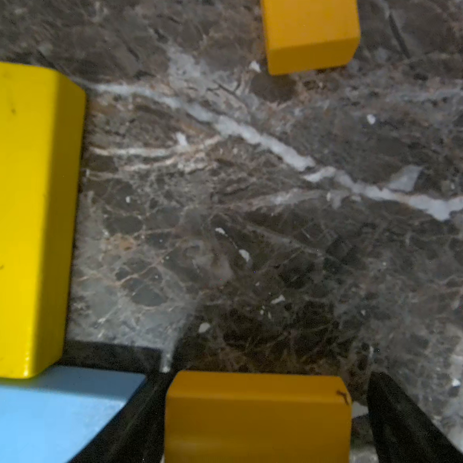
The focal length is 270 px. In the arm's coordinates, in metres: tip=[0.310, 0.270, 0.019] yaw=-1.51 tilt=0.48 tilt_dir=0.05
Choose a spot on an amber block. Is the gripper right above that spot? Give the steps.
Amber block: at (258, 416)
Going straight down, the gripper lands at: (269, 384)
Offset right in the picture: about -0.003 m
Offset up in the picture: about -0.002 m
Picture right, in the arm's axes = (cos(yaw), sin(yaw)) = (cos(-1.51), sin(-1.51)) = (0.061, -0.998)
Picture up, in the arm's axes = (-sin(yaw), cos(yaw)) = (0.998, 0.061)
Move = offset right * picture right + offset up * picture up = -0.003 * (0.061, -0.998) + (-0.002) * (0.998, 0.061) = (-0.002, 0.003) m
Target = tip + move = (0.310, 0.270) + (-0.002, 0.003) = (0.308, 0.273) m
Length of the move = sqrt((-0.002)^2 + 0.003^2) = 0.004 m
Lined up (within 0.02 m)? 0.004 < 0.02, so yes
